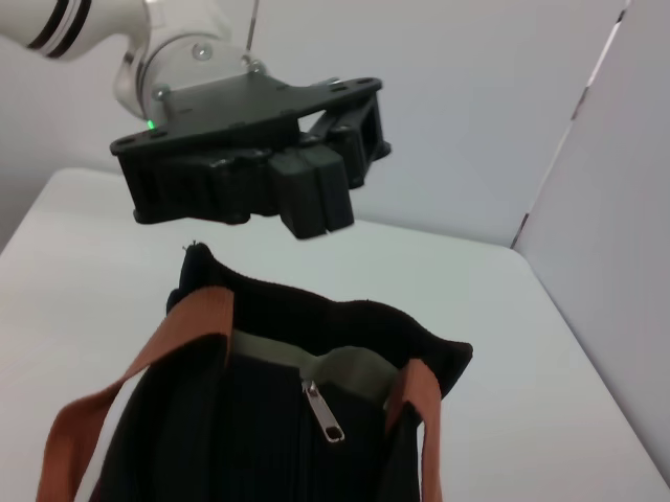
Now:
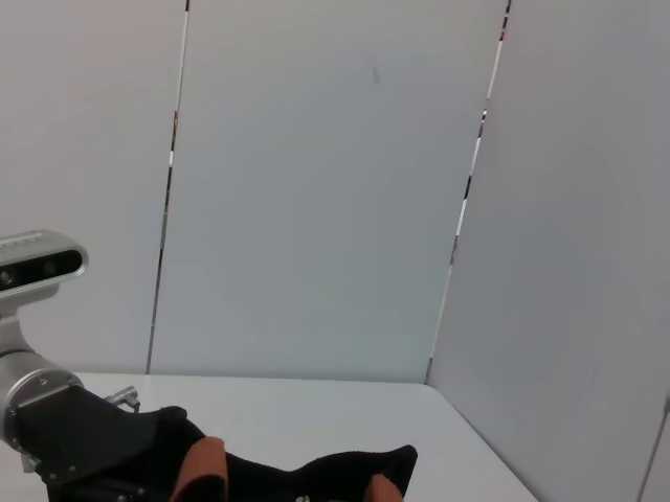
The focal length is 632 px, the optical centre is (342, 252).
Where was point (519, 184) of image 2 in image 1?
out of view
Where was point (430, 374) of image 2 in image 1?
[519, 239]
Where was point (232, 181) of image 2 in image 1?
out of view
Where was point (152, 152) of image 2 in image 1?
out of view
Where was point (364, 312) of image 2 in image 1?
[459, 162]
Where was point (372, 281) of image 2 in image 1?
[474, 129]
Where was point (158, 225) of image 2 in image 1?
[244, 31]
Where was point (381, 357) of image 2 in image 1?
[468, 213]
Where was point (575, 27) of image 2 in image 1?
out of view
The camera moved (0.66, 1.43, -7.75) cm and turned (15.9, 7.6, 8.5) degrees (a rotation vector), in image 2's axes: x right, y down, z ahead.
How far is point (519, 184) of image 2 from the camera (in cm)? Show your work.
Match in image 1: out of view, so can't triangulate
Depth by eye ≈ 78.1 cm
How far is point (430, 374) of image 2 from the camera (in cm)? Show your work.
Match in image 1: (519, 239)
Lens distortion: small
Corrected for the turn = (519, 239) rotated by (-15.9, -7.6, -8.5) degrees = (444, 395)
Parallax in y = 395 - 374 = 21 px
Pixels from centre = 395 - 252 = 143 px
Depth = (focal length * move down - pixels from centre * move ahead) / parallax = (632 * 1.43 - 143 * (-7.75)) / 21 = (903.76 - (-1108.25)) / 21 = 2012.01 / 21 = 95.8 cm
